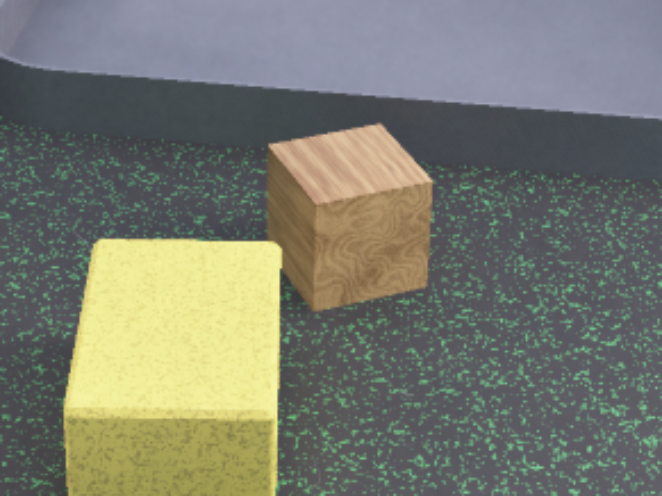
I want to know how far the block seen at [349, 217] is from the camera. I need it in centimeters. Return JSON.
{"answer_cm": 64.8}
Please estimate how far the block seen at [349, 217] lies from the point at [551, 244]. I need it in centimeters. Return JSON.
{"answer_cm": 9.5}
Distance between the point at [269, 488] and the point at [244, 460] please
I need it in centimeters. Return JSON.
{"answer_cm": 1.3}
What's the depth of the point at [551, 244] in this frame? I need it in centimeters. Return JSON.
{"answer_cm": 70.5}
